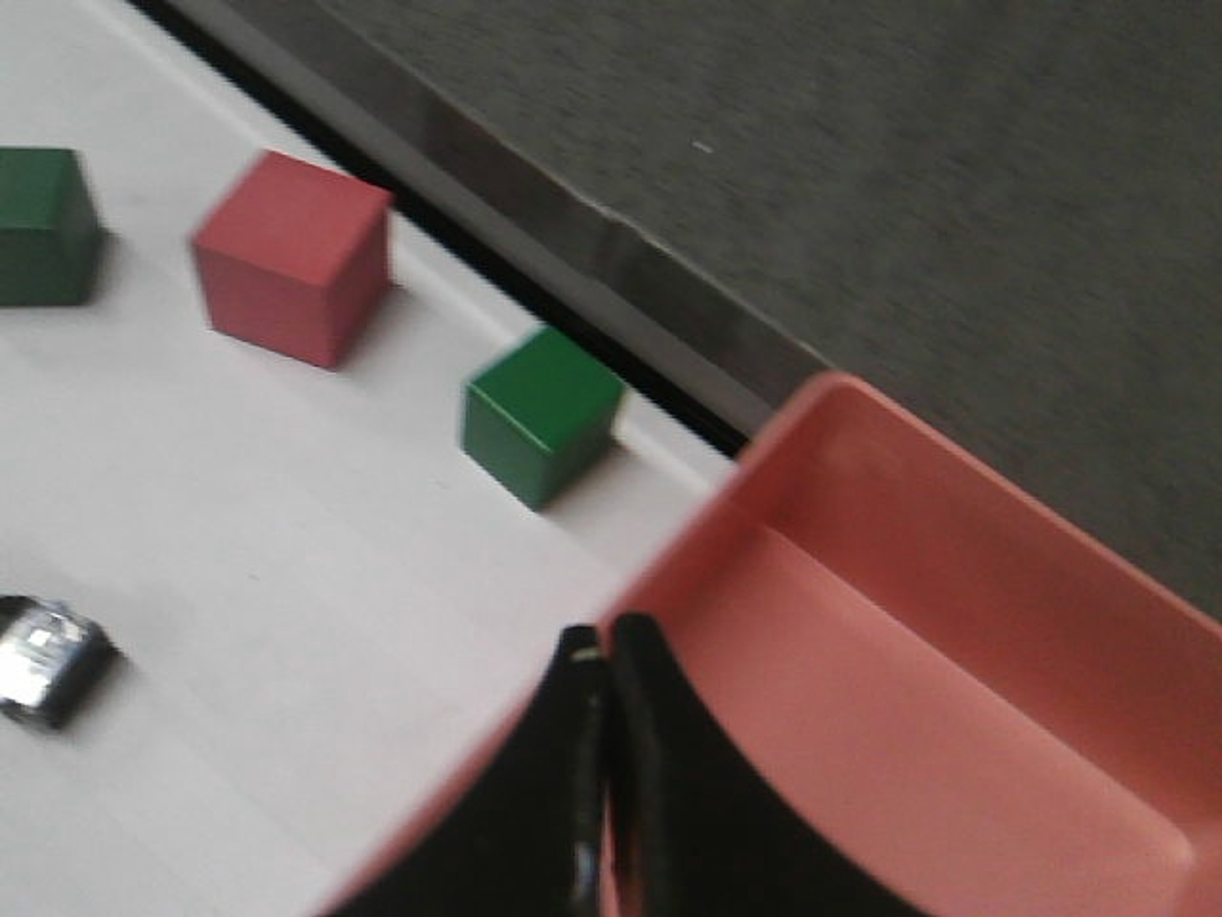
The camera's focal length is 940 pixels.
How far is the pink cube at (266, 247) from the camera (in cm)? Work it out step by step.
Real size ≈ 8.3 cm
Edge pixels: (201, 226), (386, 288)
Size in pixels = sqrt((386 - 201)^2 + (288 - 226)^2) = 195 px
Depth = focal length * real size / size in pixels = 940 * 8.3 / 195 = 40.0 cm
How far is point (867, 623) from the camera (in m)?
0.399
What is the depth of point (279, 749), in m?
0.337
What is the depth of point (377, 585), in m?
0.375
